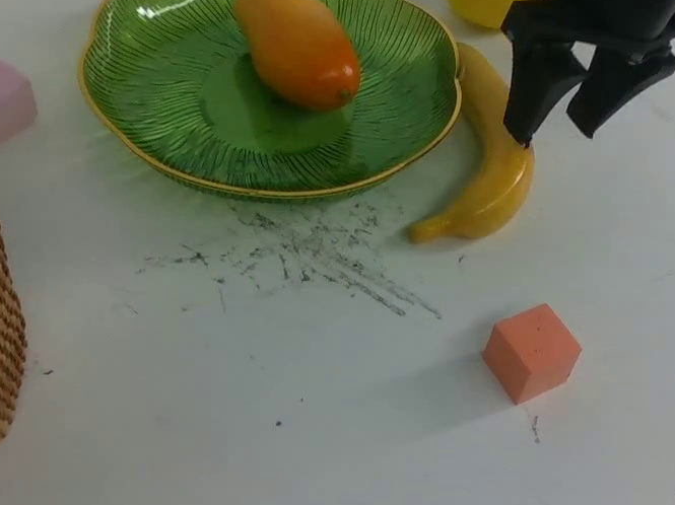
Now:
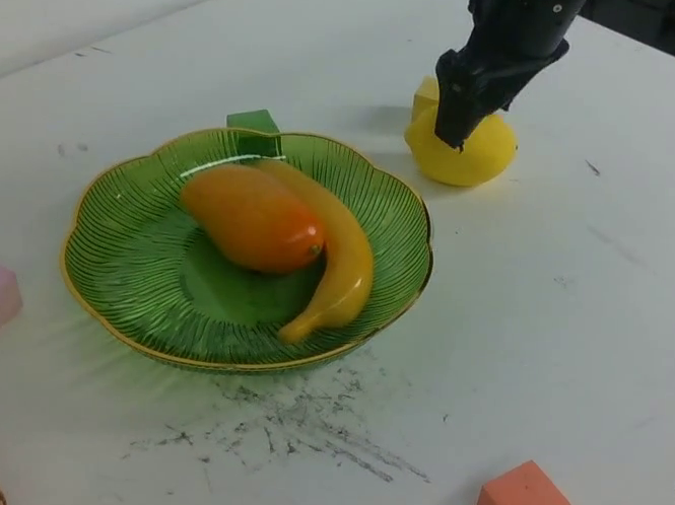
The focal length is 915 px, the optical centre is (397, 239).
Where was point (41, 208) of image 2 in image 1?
[56, 18]
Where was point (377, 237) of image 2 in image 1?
[403, 73]
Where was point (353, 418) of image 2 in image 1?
[369, 252]
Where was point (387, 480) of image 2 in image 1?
[399, 313]
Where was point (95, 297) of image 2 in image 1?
[114, 115]
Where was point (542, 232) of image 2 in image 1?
hidden
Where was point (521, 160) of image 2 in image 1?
hidden
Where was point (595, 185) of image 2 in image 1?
hidden
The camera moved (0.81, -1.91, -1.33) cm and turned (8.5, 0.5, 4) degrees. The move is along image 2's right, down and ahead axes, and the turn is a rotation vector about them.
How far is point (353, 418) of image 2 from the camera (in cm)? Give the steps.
In image 1: (369, 252)
Lens distortion: small
Corrected for the turn = (369, 252) rotated by (-8.5, -0.5, -4) degrees = (366, 391)
Parallax in y = 391 - 418 = -27 px
Pixels from centre = 391 - 239 = 152 px
Depth = (focal length * move down - pixels from centre * move ahead) / parallax = (915 * (-1.91) - 152 * (-1.33)) / (-27) = (-1747.65 - (-202.16)) / (-27) = -1545.49 / (-27) = 57.2 cm
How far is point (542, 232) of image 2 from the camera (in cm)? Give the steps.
In image 1: hidden, so can't triangulate
Depth by eye ≈ 74.8 cm
